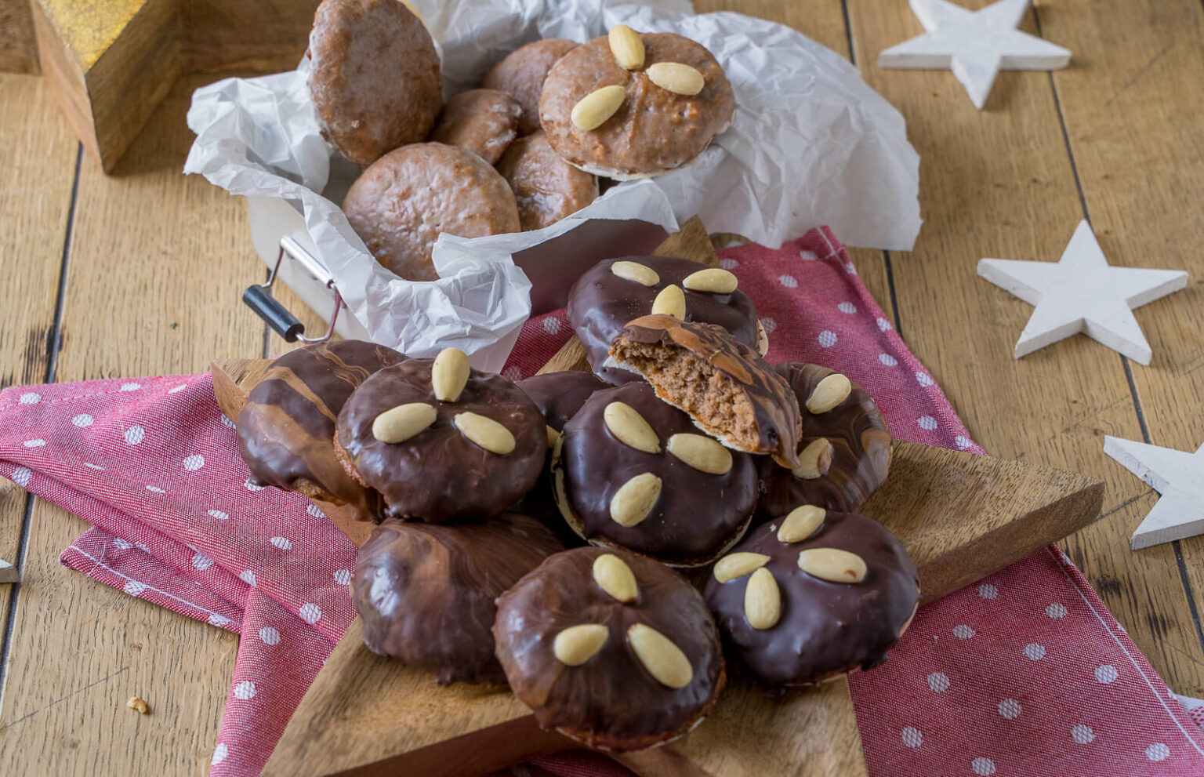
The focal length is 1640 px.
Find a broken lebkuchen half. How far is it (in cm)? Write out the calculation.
Position in the image: (714, 383)
Edge pixels: (628, 325), (796, 439)
Apparent span = √((796 - 628)² + (439 - 325)²) = 203 px
Actual span ≈ 6.4 cm
Depth = focal length · actual span / apparent span = 1640 · 6.4 / 203 = 51.7 cm
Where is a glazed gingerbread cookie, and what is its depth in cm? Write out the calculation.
Position in the image: (609, 649)
Edge pixels: (498, 601), (718, 693)
Apparent span = √((718 - 498)² + (693 - 601)²) = 238 px
Actual span ≈ 6.7 cm
Depth = focal length · actual span / apparent span = 1640 · 6.7 / 238 = 46.2 cm
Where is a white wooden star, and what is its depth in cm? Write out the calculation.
Position in the image: (1084, 296)
Edge pixels: (980, 275), (1183, 287)
Apparent span = √((1183 - 980)² + (287 - 275)²) = 203 px
Actual span ≈ 8.9 cm
Depth = focal length · actual span / apparent span = 1640 · 8.9 / 203 = 71.9 cm
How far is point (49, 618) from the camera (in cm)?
58.2
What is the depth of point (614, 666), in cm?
46.2
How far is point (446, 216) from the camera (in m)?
0.650
